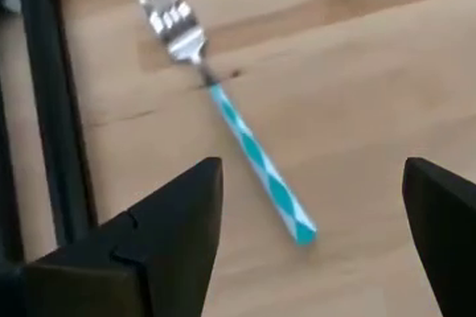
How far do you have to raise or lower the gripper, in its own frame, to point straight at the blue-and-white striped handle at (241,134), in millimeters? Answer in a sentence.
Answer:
The up/down move of the end effector in its own frame that lines it up with the blue-and-white striped handle at (241,134) is 66mm down.
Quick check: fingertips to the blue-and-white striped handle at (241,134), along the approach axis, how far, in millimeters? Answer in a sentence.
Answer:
The fingertips would draw even with the blue-and-white striped handle at (241,134) after a forward move of 178mm.
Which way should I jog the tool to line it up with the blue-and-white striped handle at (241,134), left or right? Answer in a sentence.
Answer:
With respect to the fingers, the blue-and-white striped handle at (241,134) is located on the left.
